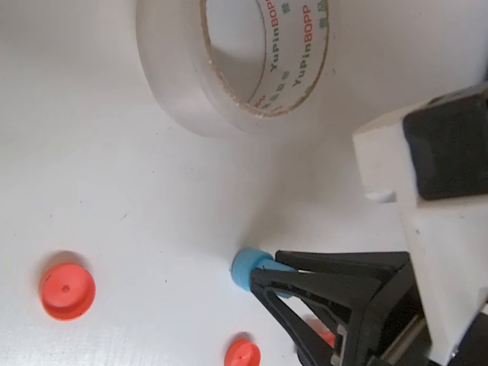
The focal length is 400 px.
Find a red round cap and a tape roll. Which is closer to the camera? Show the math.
Red round cap: pixel (69, 284), depth ~ 19.8 cm
Tape roll: pixel (235, 29), depth ~ 22.7 cm
Compare the depths: 19.8 < 22.7
Closer to the camera: red round cap
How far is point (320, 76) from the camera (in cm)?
20.7
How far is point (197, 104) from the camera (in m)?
0.186
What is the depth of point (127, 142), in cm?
20.4
